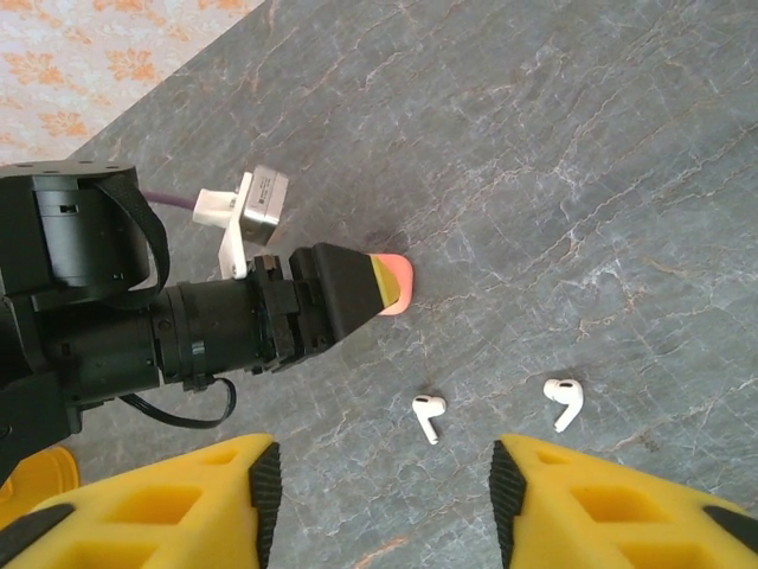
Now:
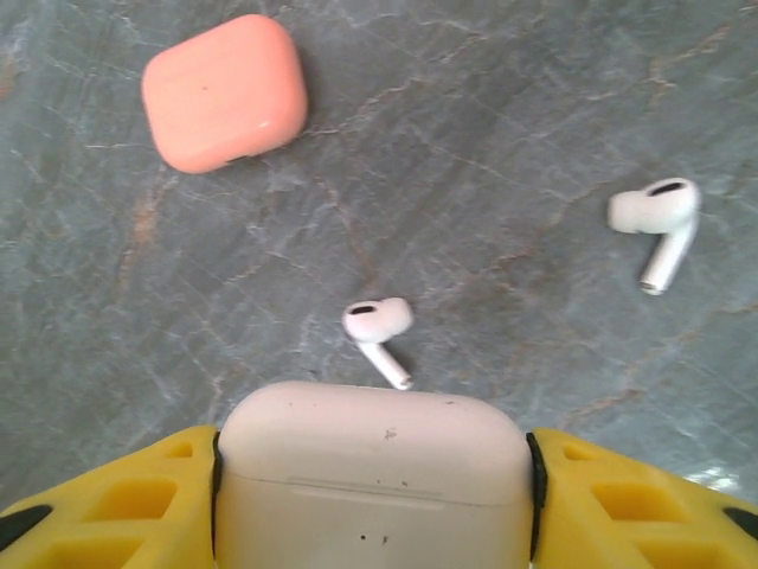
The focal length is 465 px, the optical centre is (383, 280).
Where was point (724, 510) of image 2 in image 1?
on the gripper
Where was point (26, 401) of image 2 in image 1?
[246, 394]
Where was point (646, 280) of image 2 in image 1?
[556, 424]
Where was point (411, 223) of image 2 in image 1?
[455, 363]
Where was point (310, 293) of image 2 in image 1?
[401, 382]
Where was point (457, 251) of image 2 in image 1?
[474, 383]
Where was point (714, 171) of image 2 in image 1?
[599, 380]
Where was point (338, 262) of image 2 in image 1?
[417, 371]
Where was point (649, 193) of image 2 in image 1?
[560, 384]
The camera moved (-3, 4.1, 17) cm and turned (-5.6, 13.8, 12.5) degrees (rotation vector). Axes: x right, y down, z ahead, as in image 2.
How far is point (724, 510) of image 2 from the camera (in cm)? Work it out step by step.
Match in image 1: it moves with the camera, so can't triangulate
Depth ~ 6.2 cm
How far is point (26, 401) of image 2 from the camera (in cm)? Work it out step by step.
Match in image 1: (246, 394)
Lens distortion: small
Without the rotation = (246, 394) rotated by (5.6, -13.8, -12.5) degrees = (145, 397)
Parallax in x = 145 - 26 = 119 px
Pixels from centre = 145 - 383 = -238 px
Depth = (focal length * move right - pixels from centre * move ahead) / parallax = (465 * (-3) - (-238) * 17) / 119 = (-1395 - (-4046)) / 119 = 2651 / 119 = 22.3 cm
